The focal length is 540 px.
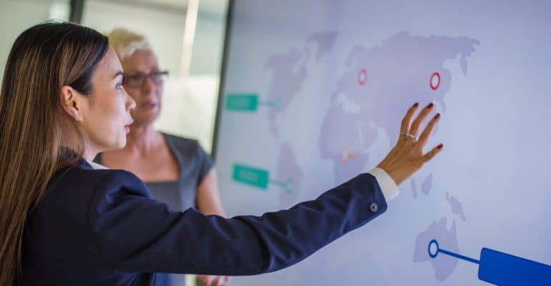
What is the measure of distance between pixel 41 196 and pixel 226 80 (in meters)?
1.52

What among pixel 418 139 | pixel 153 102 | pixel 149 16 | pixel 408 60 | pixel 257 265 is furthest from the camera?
pixel 149 16

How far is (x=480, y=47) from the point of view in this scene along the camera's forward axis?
1.37 metres

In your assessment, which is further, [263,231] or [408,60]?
[408,60]

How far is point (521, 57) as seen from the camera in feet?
4.17

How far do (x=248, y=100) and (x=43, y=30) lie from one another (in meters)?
1.22

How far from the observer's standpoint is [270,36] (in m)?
2.24

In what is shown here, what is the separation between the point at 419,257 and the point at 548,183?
43 cm

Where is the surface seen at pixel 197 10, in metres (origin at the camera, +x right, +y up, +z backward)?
(-0.47, 0.80, -3.25)

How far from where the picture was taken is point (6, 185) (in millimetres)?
1158

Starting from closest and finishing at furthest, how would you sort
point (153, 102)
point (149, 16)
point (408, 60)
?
1. point (408, 60)
2. point (153, 102)
3. point (149, 16)

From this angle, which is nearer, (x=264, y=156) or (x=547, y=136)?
(x=547, y=136)

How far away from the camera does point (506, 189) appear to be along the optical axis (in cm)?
128

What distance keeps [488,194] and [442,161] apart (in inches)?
6.5

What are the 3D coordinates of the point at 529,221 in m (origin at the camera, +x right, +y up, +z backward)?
(0.58, -0.18, -1.22)

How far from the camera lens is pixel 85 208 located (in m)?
1.04

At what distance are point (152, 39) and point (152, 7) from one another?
0.21 m

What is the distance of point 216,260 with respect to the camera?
1.03m

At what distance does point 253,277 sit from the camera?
2152 mm

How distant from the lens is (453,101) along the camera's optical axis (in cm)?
143

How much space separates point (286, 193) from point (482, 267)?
87 cm

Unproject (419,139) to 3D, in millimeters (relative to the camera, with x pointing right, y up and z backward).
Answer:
(328, 9, -1219)

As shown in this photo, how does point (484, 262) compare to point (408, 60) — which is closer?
point (484, 262)
